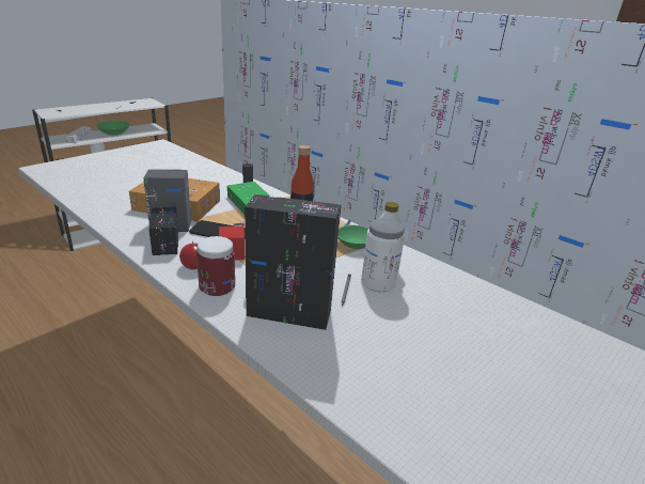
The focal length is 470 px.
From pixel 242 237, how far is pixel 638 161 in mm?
927

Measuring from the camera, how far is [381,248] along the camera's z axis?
99.2 cm

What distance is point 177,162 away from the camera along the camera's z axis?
1701 millimetres

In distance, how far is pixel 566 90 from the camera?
1197mm

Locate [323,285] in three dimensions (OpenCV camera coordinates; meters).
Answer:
(-0.001, 0.082, 0.870)

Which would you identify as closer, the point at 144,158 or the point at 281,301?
the point at 281,301

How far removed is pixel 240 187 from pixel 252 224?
62.2cm

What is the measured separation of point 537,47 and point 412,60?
1.157 ft

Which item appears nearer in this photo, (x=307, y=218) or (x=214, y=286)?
(x=307, y=218)

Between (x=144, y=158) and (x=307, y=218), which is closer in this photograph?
(x=307, y=218)

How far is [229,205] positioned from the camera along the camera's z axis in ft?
4.590

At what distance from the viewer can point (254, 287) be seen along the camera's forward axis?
89.8 centimetres

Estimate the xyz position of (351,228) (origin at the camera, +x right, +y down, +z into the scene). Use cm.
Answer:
(7.5, -3.6, 126.4)

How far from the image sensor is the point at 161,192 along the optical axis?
117.4 cm

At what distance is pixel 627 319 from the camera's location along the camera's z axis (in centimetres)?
126.4

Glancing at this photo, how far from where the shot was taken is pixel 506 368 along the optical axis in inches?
34.08

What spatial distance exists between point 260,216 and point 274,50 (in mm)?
1203
